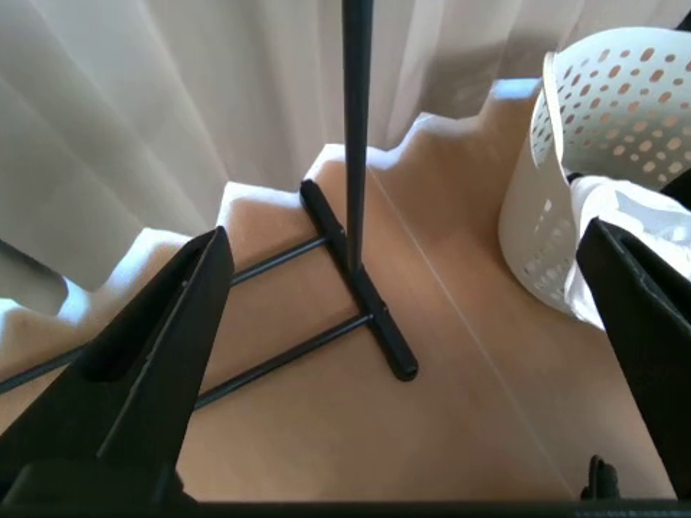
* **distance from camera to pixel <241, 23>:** 57.2 cm
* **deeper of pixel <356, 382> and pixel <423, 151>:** pixel <423, 151>
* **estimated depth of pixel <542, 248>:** 69.1 cm
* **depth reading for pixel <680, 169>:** 82.1 cm
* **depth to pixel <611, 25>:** 98.5 cm
